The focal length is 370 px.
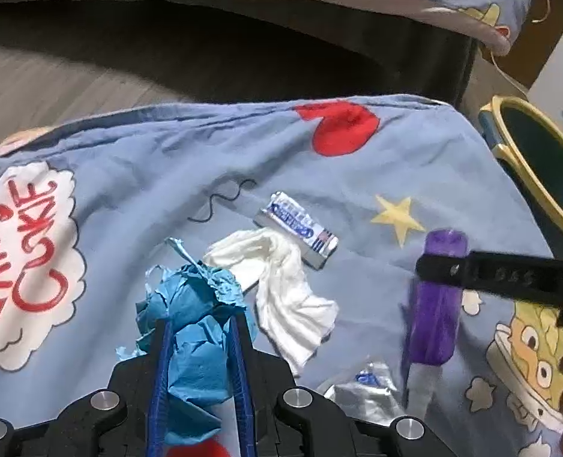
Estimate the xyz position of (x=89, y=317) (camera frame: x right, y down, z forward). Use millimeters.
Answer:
(-106, 51, 183)

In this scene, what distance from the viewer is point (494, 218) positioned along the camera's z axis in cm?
33.7

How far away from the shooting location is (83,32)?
71.9 centimetres

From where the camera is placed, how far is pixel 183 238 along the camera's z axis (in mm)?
234

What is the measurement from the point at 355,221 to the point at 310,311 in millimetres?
89

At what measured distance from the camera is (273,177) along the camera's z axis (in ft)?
0.921

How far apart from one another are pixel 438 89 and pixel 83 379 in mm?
695

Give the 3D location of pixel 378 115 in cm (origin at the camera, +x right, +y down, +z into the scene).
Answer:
(10.1, -11.2, 35.4)

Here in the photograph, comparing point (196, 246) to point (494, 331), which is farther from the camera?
point (494, 331)

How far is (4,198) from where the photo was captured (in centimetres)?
20.8

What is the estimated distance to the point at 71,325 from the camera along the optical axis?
176 millimetres

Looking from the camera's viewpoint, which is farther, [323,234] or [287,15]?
[287,15]

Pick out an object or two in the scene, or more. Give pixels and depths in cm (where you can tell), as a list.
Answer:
- blue cartoon blanket (143,203): 23.1 cm
- clear plastic wrapper (365,382)
- silver-blue wrapper (299,227): 25.9 cm
- bottle (434,322): 21.7 cm
- crumpled blue paper wad (191,292): 12.6 cm
- white tissue (281,298): 22.4 cm

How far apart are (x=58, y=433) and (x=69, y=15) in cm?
106.1

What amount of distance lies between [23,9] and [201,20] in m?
0.550

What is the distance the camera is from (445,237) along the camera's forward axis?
0.793 ft

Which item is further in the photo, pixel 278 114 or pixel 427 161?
pixel 427 161

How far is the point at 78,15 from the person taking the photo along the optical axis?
2.483 feet
